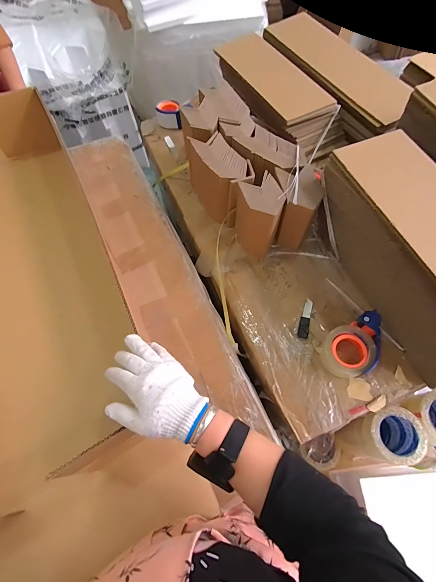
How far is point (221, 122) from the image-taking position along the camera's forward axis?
78.8 centimetres

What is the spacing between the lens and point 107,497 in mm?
536

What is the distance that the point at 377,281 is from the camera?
670 millimetres

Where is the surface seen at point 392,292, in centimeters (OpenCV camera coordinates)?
(38.0, 0.2, 64.2)

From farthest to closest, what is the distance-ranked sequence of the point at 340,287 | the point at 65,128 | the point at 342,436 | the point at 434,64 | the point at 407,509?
the point at 65,128 > the point at 434,64 > the point at 342,436 > the point at 340,287 > the point at 407,509

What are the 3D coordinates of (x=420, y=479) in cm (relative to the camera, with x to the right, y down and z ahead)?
(39.1, 36.2, 56.8)

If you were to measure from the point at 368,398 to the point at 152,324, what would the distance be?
0.497 metres

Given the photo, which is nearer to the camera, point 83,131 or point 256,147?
point 256,147

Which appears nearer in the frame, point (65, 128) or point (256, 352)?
point (256, 352)

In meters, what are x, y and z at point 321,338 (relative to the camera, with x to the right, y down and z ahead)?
(0.240, 0.109, 0.686)

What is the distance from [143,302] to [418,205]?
62.2 cm

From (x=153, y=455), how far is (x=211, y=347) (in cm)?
23.1

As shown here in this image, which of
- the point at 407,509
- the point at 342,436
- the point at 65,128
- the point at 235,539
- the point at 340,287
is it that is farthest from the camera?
the point at 65,128

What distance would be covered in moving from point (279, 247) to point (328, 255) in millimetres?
128

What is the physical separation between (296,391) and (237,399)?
5.55 inches

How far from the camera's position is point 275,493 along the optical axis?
0.327m

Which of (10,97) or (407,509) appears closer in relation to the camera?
(407,509)

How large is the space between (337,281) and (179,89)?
1.527 meters

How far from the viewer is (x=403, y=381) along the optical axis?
64.2cm

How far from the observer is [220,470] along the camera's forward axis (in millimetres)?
370

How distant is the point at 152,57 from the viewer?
1.527 meters

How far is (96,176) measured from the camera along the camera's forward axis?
2.908ft

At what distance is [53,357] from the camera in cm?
69.7
